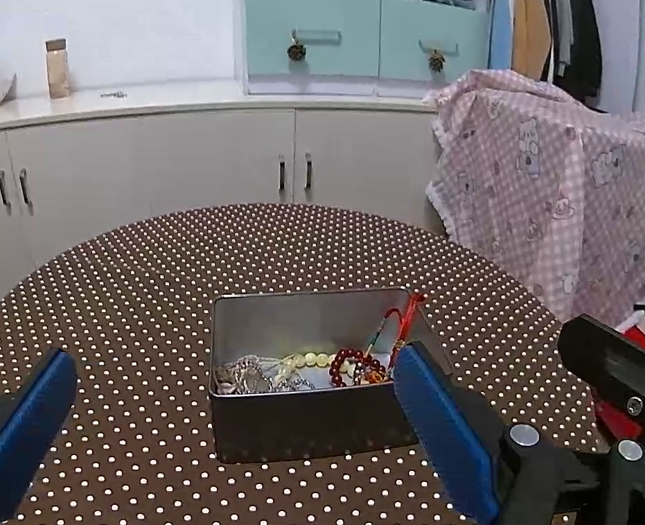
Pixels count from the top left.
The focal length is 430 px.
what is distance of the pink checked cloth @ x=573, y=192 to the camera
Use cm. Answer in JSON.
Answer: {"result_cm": 74}
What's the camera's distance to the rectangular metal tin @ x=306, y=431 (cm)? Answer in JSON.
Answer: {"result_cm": 23}
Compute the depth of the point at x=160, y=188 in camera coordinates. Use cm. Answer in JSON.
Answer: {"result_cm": 100}
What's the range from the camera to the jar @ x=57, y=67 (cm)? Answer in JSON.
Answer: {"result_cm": 103}
